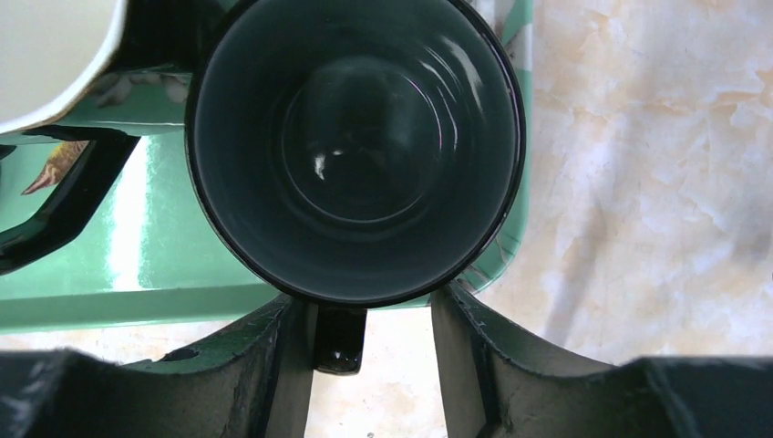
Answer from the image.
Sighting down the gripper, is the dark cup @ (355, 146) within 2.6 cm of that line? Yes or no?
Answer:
no
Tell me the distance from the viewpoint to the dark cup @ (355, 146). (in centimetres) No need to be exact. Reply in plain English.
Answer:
Somewhere near 12 cm.
